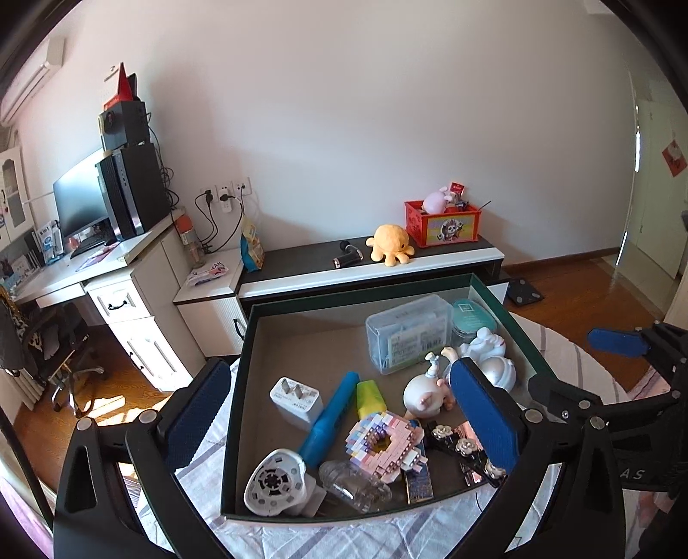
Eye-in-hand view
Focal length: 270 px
Prompt: Please tell me the depth of the point at (263, 391) as seen from the camera. Tell me briefly.
Response: Maybe 251 mm.

Prompt: From where this photo was taken, how far away is the point at (272, 224)? Tell me briefly.
Response: Roughly 1227 mm from the viewpoint.

Prompt: Report the depth value at the point at (230, 237). Tell me briefly.
Response: 1208 mm from the camera.

Prompt: Are the camera and the point at (354, 224) separated by more than 3000 mm? (yes/no)
Response: no

Prompt: So is the point at (250, 285) further from the camera than 700 mm, would you say? (yes/no)
Response: yes

Prompt: Q: distance between the point at (400, 117) and the point at (354, 224)? Tell me briefly.
Response: 579 mm or so.

Prompt: Give the depth of the point at (400, 117) relative to the camera. Tell me briefly.
Response: That's 1024 mm.

Prompt: The point at (263, 391) and the point at (250, 285): distance? Tell me briefly.
Response: Looks like 839 mm.

